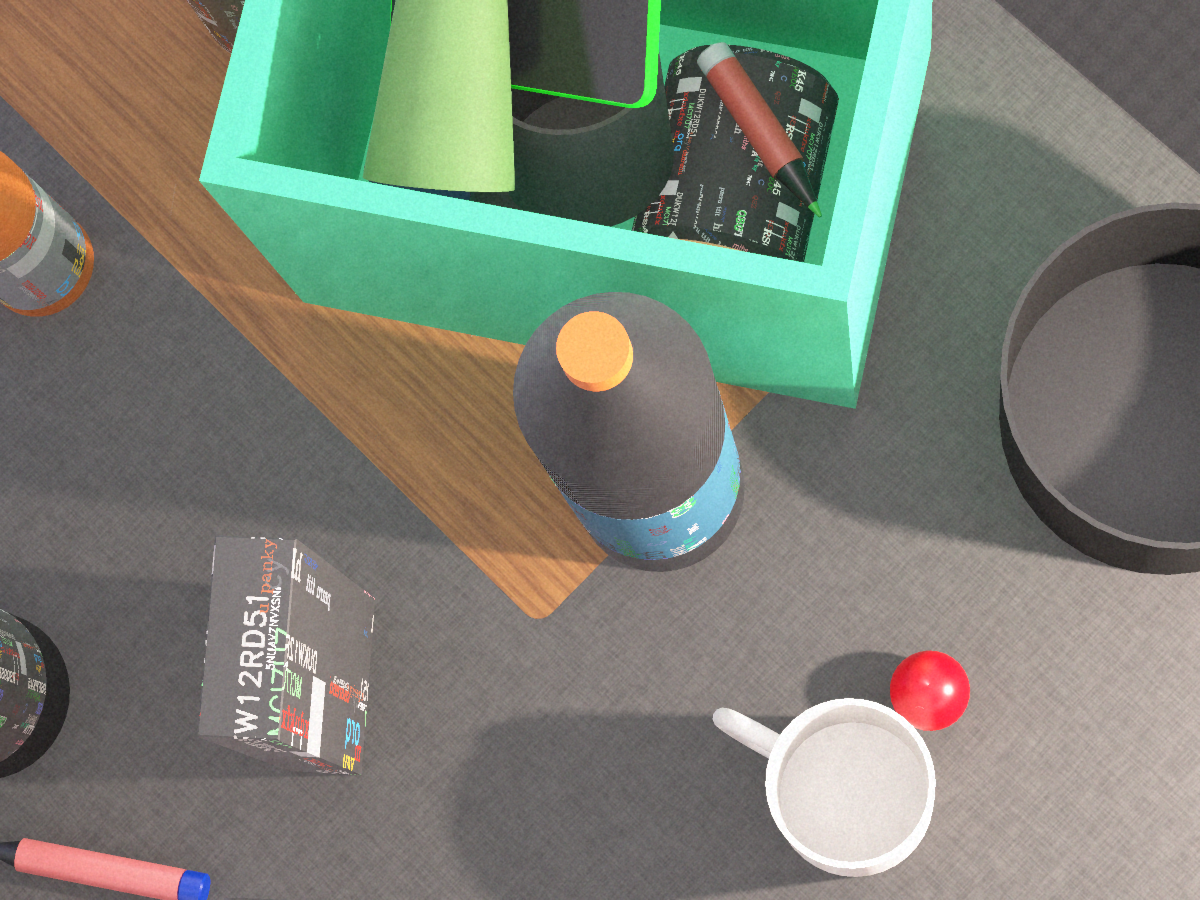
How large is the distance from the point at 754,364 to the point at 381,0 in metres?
0.28

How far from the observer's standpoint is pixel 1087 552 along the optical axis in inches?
53.61

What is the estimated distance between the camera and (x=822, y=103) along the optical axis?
4.470ft

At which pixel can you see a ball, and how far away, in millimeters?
[930,690], 1328 millimeters

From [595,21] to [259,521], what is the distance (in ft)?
1.15

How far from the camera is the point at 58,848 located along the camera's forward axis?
1.39 meters

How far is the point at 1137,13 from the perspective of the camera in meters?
2.41

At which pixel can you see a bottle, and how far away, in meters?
(632, 429), 1.140 meters

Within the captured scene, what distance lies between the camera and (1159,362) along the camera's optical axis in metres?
1.38

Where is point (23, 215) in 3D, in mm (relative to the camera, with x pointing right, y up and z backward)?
(-288, 117, -1349)

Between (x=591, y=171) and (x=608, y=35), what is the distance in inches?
3.37

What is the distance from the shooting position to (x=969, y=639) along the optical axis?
4.495 feet

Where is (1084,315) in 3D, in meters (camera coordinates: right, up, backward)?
(0.250, 0.069, -1.393)

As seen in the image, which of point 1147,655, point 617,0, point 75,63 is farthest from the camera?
point 75,63

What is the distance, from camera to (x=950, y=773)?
4.455ft

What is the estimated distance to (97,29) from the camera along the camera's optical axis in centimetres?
148.9

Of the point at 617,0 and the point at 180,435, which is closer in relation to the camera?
the point at 617,0

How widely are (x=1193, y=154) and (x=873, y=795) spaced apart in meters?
1.18

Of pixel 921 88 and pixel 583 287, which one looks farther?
pixel 921 88
